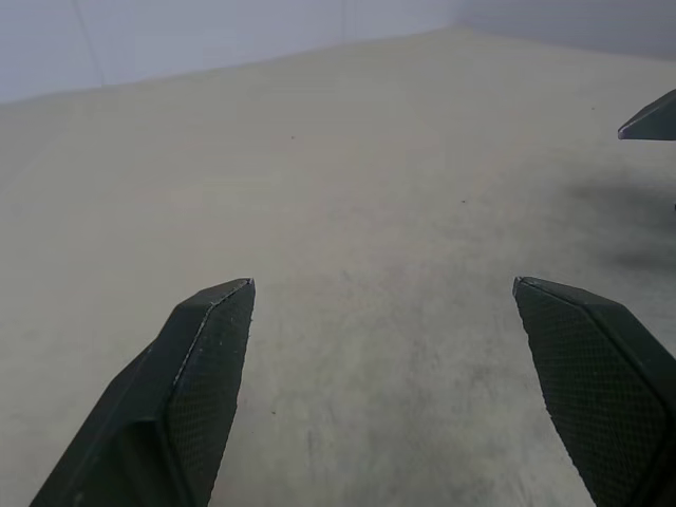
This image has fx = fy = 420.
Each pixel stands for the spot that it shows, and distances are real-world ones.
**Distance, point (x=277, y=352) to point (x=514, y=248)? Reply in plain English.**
Around 0.135 metres, point to point.

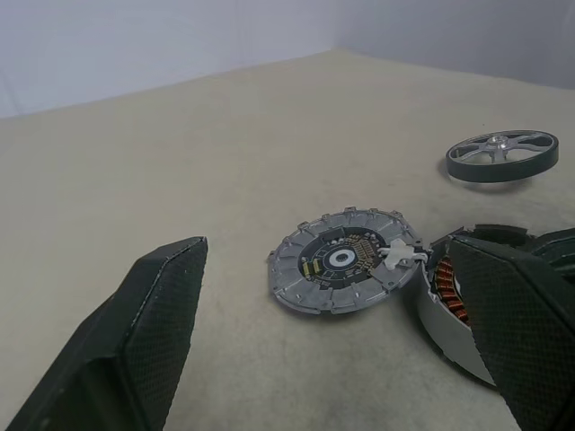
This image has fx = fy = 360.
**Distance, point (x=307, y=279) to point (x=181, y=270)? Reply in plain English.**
Around 0.119 metres, point to point.

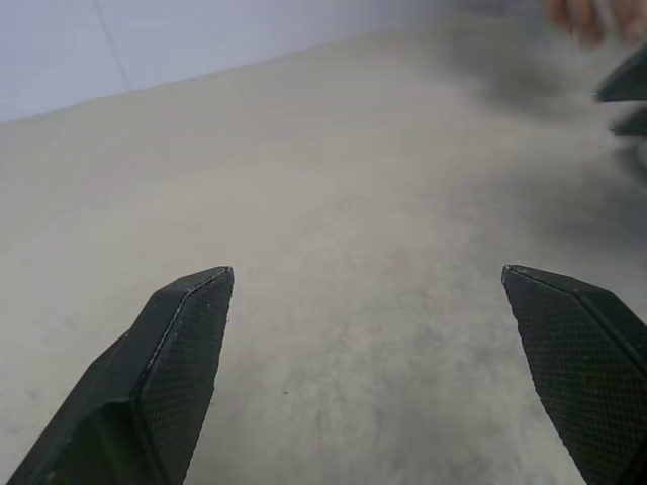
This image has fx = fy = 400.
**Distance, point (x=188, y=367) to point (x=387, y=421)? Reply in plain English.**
Around 0.096 metres, point to point.

